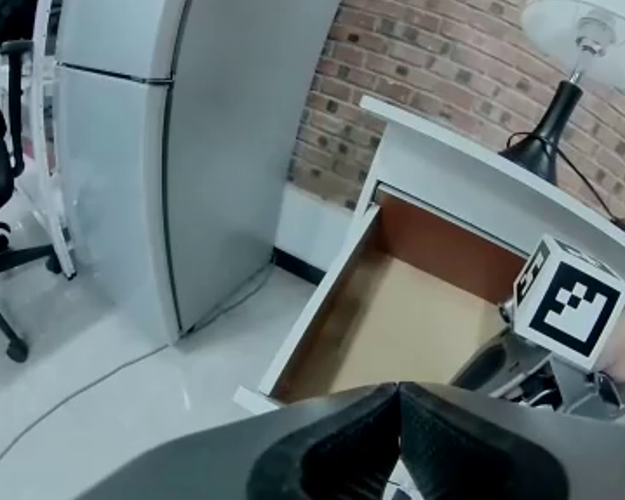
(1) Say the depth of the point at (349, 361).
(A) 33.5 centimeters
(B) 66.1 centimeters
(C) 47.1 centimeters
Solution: (A)
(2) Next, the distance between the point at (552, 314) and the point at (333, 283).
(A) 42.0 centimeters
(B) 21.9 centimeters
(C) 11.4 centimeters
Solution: (B)
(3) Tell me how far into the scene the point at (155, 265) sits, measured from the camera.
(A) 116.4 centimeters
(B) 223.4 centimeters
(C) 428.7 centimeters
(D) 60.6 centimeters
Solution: (D)
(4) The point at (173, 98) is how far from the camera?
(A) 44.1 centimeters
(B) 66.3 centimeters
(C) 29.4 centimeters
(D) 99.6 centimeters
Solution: (A)
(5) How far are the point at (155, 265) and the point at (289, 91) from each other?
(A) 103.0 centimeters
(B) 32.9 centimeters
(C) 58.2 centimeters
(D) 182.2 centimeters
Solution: (C)
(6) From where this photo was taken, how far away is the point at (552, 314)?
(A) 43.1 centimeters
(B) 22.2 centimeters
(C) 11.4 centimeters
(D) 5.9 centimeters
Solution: (C)
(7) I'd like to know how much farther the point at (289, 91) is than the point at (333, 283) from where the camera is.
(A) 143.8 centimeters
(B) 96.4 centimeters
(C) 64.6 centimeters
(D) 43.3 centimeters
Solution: (D)
